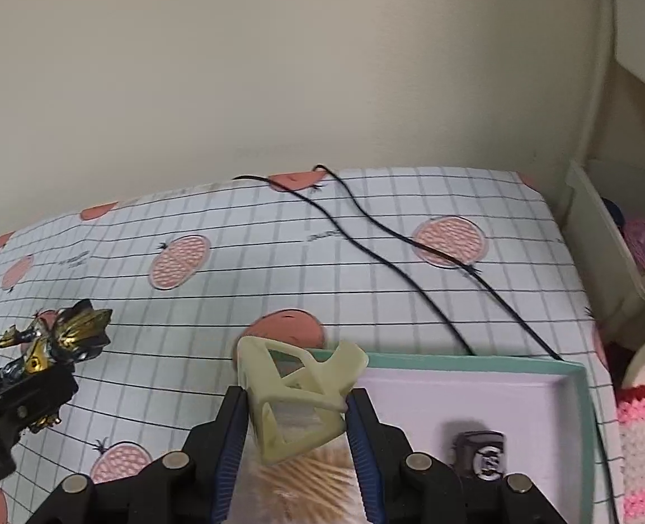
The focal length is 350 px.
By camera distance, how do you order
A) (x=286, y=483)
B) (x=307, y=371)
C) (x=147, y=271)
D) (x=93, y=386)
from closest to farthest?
(x=307, y=371), (x=286, y=483), (x=93, y=386), (x=147, y=271)

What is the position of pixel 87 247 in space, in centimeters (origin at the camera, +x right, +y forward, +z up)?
(-29.0, 35.7, 2.7)

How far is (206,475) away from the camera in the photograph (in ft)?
0.217

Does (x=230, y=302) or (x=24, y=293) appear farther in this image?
(x=24, y=293)

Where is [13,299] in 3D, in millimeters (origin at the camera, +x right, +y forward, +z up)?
(-423, 330, -35)

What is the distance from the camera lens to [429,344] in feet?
0.757

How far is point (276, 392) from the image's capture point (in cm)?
11.0

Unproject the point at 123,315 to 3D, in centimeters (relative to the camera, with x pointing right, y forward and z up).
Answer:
(-18.8, 28.3, -4.6)

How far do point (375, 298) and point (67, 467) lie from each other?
294 mm

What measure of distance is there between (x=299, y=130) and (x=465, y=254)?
0.783ft

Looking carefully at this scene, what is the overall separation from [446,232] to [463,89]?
178 millimetres

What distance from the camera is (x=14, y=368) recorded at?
0.122m

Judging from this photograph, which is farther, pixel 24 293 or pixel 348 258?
pixel 24 293

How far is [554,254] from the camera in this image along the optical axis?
0.879ft

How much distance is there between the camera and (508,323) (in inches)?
9.12

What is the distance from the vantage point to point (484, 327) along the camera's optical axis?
233 millimetres

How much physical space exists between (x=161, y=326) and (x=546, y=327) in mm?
318

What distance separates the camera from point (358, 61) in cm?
32.3

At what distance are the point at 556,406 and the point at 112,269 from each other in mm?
428

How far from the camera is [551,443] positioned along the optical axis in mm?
164

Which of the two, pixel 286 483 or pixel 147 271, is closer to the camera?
pixel 286 483

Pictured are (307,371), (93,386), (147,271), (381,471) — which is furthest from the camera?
(147,271)

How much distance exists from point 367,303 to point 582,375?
0.168m
